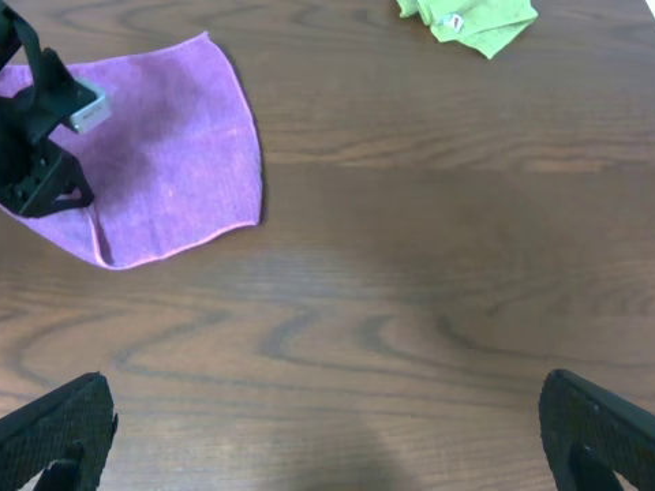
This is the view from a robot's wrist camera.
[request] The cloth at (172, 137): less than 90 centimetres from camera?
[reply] yes
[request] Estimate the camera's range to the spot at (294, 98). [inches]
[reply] 22.0
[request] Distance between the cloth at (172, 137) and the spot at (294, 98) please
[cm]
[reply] 15.7
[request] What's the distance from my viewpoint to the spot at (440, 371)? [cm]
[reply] 42.1
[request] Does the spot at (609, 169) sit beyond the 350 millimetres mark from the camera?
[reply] yes
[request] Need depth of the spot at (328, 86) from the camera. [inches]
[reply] 22.5
